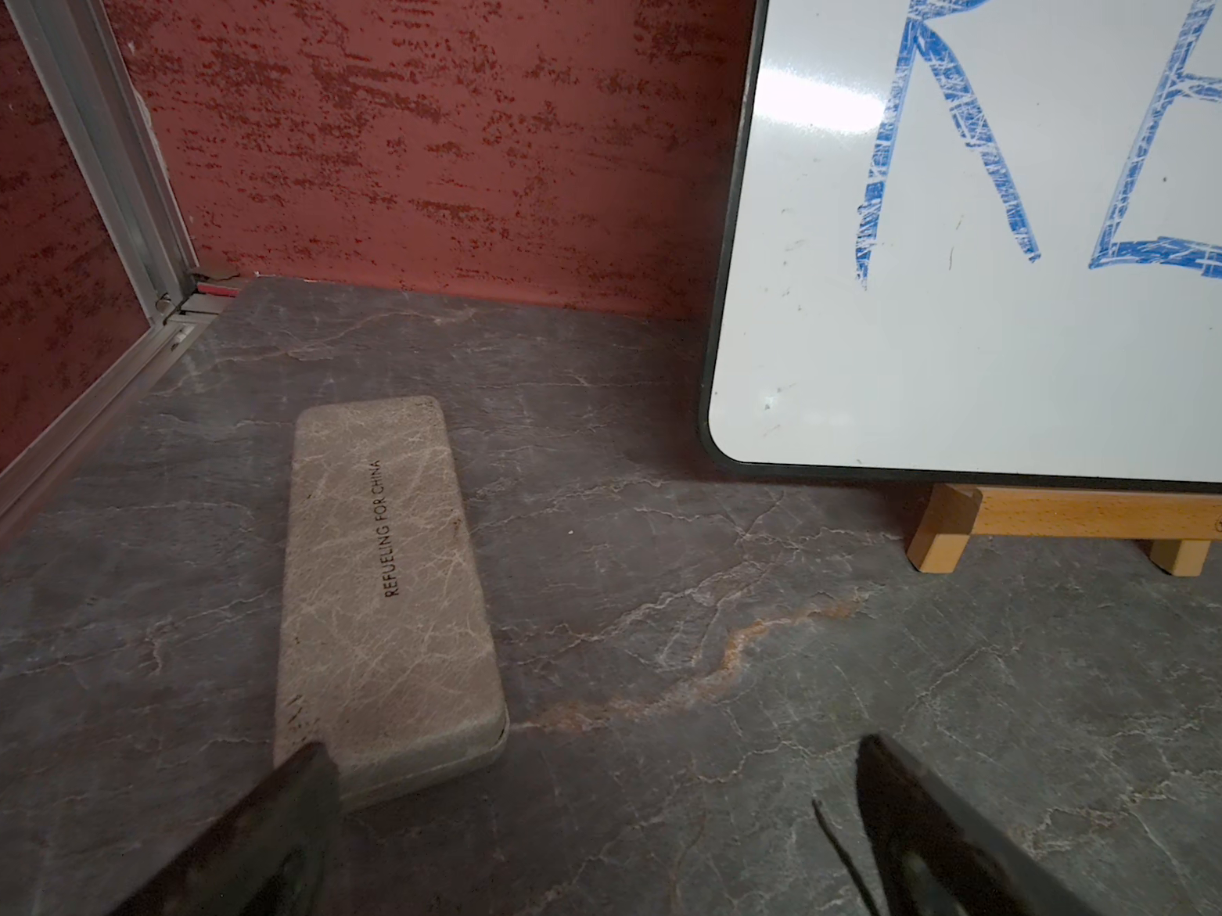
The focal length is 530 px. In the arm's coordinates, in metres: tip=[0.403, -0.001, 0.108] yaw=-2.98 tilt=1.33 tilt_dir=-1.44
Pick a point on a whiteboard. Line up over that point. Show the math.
Whiteboard: at (1036, 278)
Where the gripper would land: (554, 903)
Error right in the picture ≈ 0.183 m
Error up in the picture ≈ 0.175 m
Picture right, in the arm's axes = (cos(yaw), sin(yaw)) = (cos(-2.98), sin(-2.98)) = (-0.987, -0.161)
Picture up, in the arm's axes = (-sin(yaw), cos(yaw)) = (0.161, -0.987)
Move = error right × picture right + error up × picture up = 0.183 × (-0.987, -0.161) + 0.175 × (0.161, -0.987) = (-0.152, -0.202) m
Target = tip + move = (0.403, -0.001) + (-0.152, -0.202) = (0.251, -0.203) m
Length of the move = √((-0.152)² + (-0.202)²) = 0.253 m
Lined up to begin with (within 0.02 m)? 0.253 ≥ 0.02, so no
